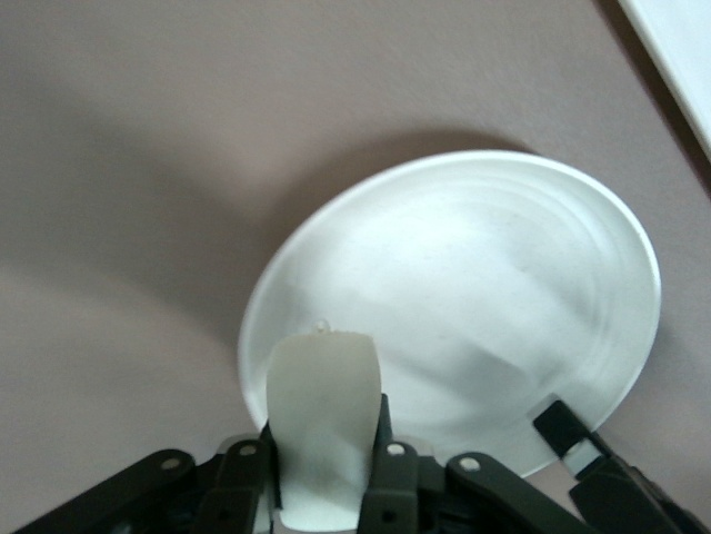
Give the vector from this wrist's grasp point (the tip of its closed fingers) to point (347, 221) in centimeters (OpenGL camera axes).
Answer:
(0.5, 8.5, -3.0)

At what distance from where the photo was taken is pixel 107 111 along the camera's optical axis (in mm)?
166

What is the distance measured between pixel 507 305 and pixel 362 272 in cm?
8.0

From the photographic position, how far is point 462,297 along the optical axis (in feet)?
0.723

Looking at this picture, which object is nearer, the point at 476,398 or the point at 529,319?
the point at 529,319

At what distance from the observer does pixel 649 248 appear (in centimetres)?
20.1

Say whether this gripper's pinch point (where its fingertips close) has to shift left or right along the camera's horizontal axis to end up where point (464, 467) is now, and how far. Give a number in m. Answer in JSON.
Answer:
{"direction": "right", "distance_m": 0.037}

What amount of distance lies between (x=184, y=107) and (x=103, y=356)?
0.131 meters

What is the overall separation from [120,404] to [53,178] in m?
0.121

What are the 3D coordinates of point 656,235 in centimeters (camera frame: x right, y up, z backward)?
(15.2, 1.9, -21.9)

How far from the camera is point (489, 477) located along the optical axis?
0.342 ft

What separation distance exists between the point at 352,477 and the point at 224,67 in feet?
0.495

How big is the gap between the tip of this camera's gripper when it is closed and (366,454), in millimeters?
45

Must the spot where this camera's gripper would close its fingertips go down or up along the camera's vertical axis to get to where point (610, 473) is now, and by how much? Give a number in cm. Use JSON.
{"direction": "down", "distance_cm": 4.0}

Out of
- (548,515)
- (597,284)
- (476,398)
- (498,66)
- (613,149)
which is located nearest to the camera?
(548,515)

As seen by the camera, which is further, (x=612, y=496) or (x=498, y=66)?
(x=612, y=496)

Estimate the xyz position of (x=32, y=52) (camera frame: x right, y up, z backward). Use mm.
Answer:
(-118, 79, -155)

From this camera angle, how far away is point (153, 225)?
18.7cm

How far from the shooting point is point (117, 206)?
0.598 feet

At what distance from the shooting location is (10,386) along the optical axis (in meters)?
0.216

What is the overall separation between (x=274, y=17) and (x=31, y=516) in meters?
0.309

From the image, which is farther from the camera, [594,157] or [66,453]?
[66,453]

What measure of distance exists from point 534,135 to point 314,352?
0.447ft

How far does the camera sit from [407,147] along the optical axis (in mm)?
185

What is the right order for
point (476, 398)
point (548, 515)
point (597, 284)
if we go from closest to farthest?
1. point (548, 515)
2. point (597, 284)
3. point (476, 398)

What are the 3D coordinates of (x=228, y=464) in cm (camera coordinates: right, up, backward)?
(-3.4, -5.0, -11.1)

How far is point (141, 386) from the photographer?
0.224 meters
